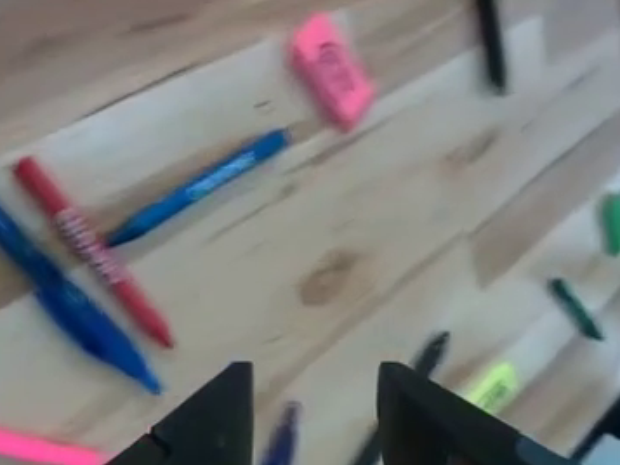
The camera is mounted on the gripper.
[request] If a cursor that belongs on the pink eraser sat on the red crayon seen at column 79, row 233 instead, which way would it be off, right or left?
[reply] left
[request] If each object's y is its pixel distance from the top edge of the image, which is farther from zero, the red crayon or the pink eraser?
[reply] the red crayon
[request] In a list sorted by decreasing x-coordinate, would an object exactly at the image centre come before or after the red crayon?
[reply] before
